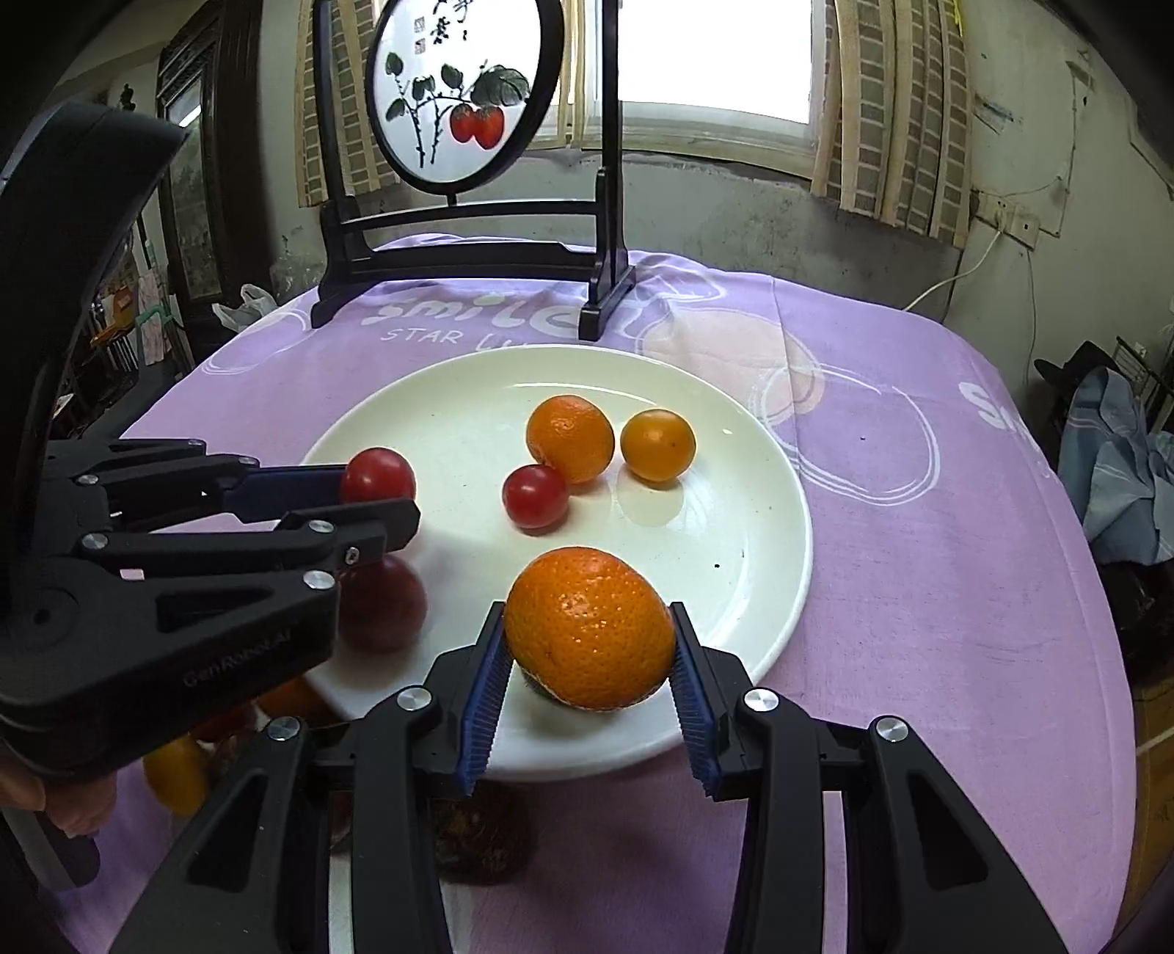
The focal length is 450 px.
Suppose the black framed screen is pushed on its right side, camera view. Does it slide toward the smaller yellow-orange fruit @ (658,444)?
no
Trimming the picture from its left side, which would disappear sooner: the smaller yellow-orange fruit @ (658,444) or the black framed screen?
the black framed screen
